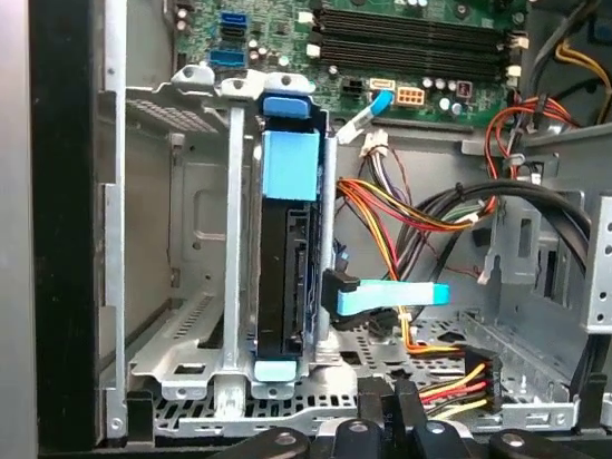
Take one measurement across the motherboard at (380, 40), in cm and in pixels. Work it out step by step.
Actual size: about 23.0 cm
Opposite edges: (176, 32), (508, 46)
Apparent size = sqrt((508 - 176)^2 + (46 - 32)^2) = 332 px
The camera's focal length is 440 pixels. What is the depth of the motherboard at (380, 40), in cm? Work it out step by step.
Depth = focal length * actual size / apparent size = 440 * 23.0 / 332 = 30.5 cm
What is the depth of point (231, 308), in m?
0.180
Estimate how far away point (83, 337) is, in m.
0.154
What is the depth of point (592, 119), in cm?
35.0
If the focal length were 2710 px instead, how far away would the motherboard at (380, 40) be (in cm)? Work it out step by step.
Depth = focal length * actual size / apparent size = 2710 * 23.0 / 332 = 187.7 cm
